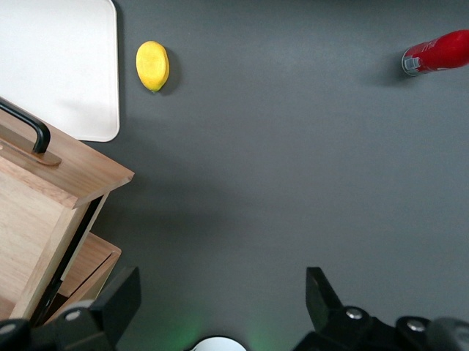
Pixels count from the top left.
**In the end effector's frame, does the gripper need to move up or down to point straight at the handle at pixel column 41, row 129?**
up

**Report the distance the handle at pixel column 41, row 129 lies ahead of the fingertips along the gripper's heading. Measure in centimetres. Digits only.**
15.4

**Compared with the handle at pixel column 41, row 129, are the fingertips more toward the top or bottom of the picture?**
bottom

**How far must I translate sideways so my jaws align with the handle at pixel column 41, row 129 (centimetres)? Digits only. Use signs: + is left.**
20.1

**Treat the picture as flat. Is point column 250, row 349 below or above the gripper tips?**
below

